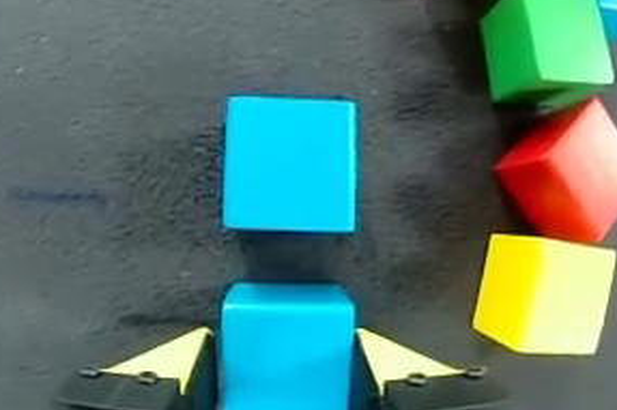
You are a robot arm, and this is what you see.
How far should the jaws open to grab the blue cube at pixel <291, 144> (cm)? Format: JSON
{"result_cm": 3.0}
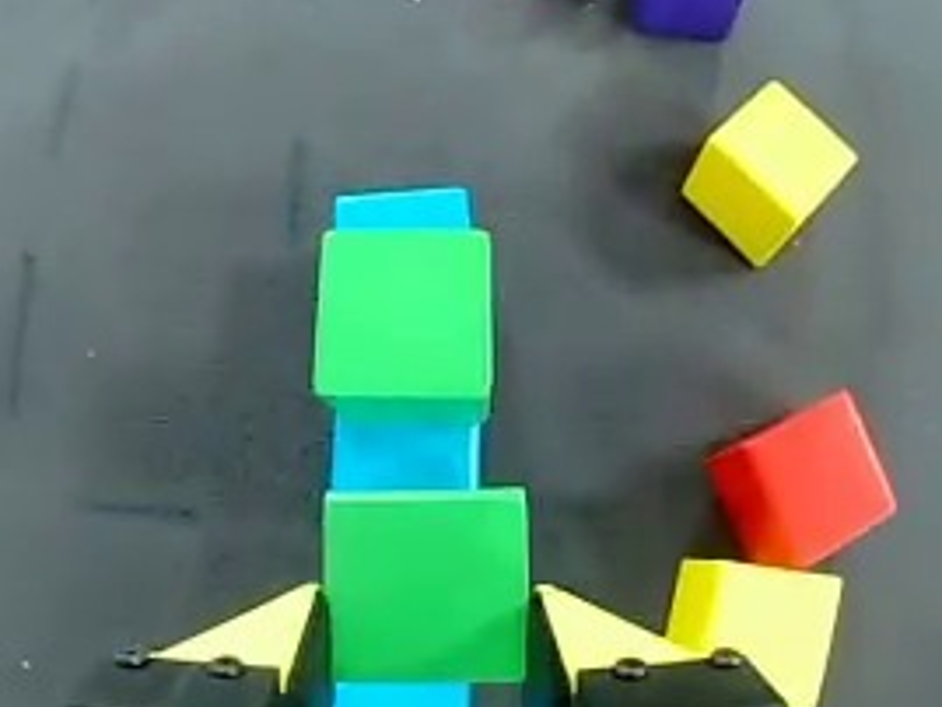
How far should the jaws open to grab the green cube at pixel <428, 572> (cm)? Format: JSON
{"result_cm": 3.1}
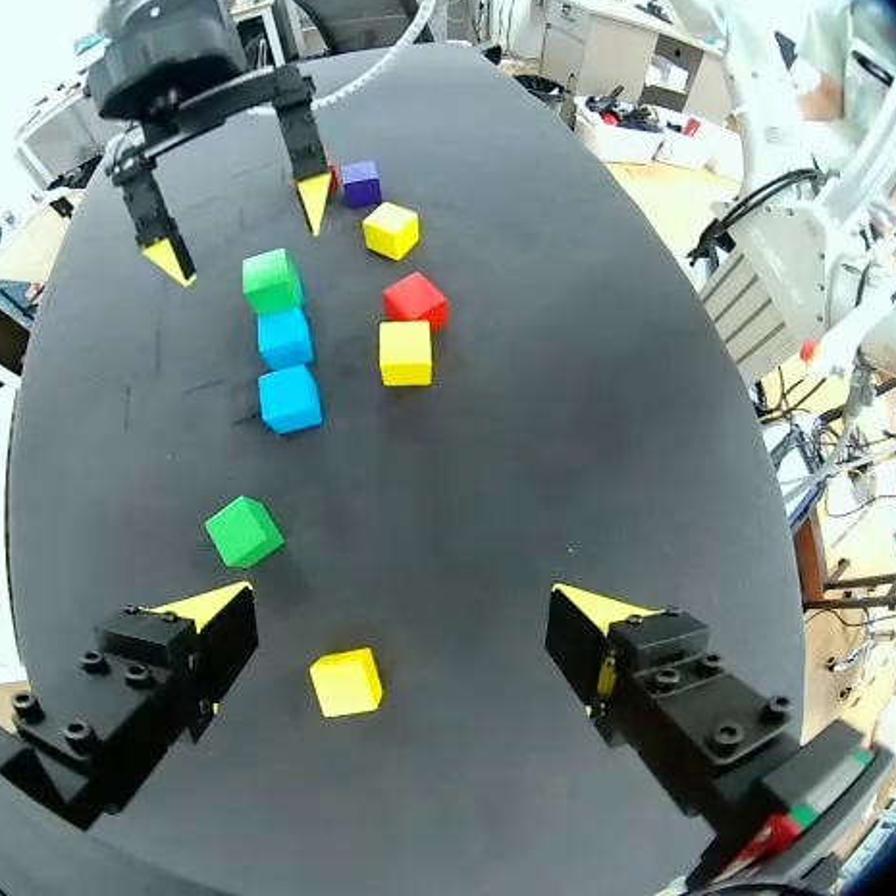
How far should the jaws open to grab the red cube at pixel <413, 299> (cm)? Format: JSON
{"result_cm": 4.2}
